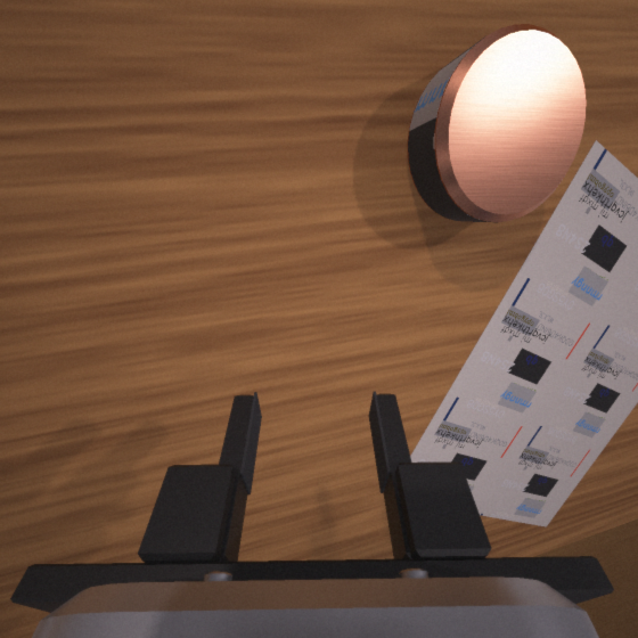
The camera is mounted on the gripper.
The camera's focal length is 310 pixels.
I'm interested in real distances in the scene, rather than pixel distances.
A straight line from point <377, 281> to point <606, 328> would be 212 mm long.
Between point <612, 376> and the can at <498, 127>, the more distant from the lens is point <612, 376>.
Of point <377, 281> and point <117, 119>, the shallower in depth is point <117, 119>.
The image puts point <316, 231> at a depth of 176 mm.
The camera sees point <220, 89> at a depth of 145 mm.
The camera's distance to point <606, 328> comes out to 255 mm.
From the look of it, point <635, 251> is 236 mm from the camera.
